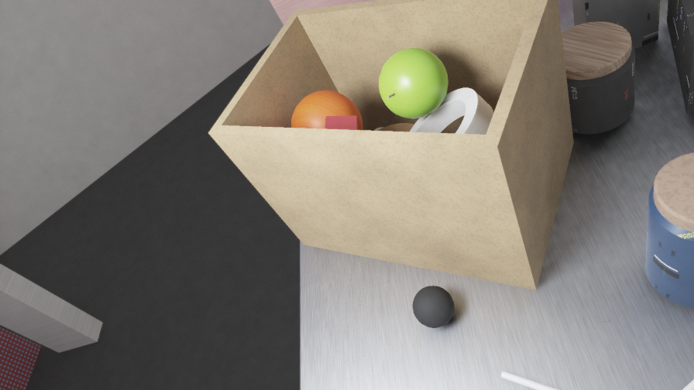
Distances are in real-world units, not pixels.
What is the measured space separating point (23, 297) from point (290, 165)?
5.812ft

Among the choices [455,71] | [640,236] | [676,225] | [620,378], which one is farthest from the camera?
[455,71]

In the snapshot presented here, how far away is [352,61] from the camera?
2.063 ft

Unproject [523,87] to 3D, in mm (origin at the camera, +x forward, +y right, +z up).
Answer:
(401, 140, 85)

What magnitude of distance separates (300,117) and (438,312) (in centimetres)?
25.2

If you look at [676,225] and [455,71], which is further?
[455,71]

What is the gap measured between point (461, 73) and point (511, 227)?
214mm

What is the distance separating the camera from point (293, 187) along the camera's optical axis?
54.7cm

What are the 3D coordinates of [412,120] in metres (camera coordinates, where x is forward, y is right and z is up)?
(0.675, 0.087, 0.100)

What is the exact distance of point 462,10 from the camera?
50.3cm

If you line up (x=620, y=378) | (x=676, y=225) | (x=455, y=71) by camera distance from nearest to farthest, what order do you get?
(x=676, y=225) < (x=620, y=378) < (x=455, y=71)

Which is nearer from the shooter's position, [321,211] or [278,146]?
[278,146]

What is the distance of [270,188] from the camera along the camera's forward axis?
22.52 inches

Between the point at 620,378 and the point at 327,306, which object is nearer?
the point at 620,378

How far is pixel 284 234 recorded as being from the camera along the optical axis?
2.03 meters

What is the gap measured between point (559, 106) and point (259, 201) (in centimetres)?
180.0

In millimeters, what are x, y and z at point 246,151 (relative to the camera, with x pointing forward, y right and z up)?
(521, -103, 45)

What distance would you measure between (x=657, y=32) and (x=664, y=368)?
0.43 m

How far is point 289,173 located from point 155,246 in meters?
1.98

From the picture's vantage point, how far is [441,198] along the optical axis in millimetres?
444

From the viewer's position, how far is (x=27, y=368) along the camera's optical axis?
2104 millimetres

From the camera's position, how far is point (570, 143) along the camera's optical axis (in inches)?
23.15

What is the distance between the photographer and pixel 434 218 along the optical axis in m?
0.48
